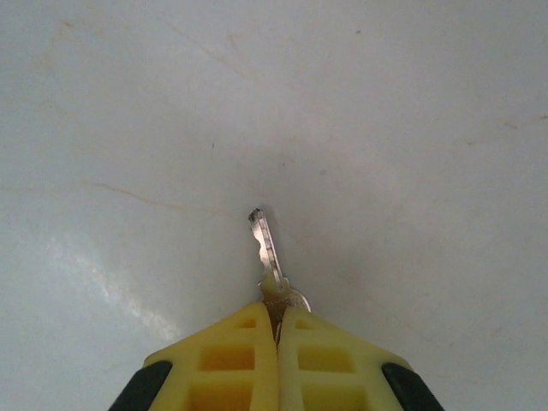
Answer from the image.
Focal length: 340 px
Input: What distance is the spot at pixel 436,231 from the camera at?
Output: 95 mm
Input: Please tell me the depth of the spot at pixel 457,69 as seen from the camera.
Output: 92 mm
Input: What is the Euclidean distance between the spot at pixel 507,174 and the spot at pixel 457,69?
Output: 32 mm
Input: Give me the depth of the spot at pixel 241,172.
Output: 95 mm
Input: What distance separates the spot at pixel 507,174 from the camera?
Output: 94 mm
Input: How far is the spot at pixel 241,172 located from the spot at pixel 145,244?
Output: 35 mm
